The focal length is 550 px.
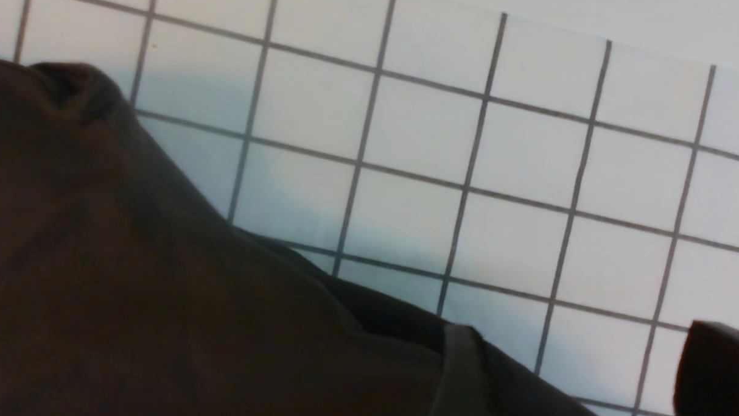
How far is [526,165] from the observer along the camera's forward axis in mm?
233

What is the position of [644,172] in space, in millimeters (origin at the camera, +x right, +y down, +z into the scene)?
(116, -15, 232)

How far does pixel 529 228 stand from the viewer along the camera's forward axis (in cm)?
23.2

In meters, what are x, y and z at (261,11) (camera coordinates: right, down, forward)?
(-0.044, -0.080, 0.230)

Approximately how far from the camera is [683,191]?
233 mm

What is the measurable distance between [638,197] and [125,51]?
22.1cm

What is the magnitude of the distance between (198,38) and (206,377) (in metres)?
0.14

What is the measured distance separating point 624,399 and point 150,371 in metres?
0.20

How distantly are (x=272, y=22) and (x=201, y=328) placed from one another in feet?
0.41

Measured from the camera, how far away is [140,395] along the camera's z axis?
0.682ft

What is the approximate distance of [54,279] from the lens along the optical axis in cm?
20.9

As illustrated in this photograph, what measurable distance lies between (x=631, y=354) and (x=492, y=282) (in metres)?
0.07

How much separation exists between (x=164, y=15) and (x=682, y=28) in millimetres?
215

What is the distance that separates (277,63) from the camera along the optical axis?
23.0cm

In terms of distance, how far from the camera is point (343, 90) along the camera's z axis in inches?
9.08

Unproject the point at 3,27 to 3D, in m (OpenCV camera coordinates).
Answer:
(-0.147, -0.072, 0.228)

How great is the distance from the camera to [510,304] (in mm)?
234

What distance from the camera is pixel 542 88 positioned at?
0.23 m
